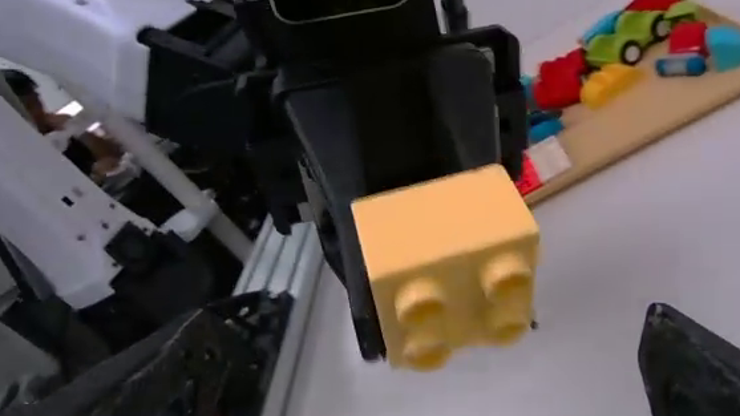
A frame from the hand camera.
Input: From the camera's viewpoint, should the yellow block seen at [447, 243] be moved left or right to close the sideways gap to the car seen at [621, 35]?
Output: right
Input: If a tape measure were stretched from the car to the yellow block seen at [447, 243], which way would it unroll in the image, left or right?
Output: left
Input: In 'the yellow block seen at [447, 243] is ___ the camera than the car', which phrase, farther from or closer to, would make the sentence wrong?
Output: farther from
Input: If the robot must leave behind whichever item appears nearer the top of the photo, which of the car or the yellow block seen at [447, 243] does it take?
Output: the yellow block
